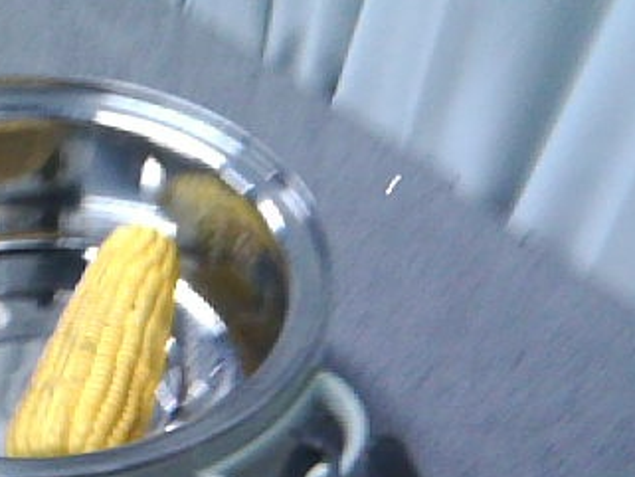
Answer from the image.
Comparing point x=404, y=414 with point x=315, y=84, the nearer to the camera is point x=404, y=414.
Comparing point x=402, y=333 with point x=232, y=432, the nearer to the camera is point x=232, y=432.
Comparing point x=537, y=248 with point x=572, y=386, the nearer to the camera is point x=572, y=386.
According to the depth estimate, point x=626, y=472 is 0.54 m from the camera.
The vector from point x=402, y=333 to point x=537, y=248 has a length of 0.15 m.
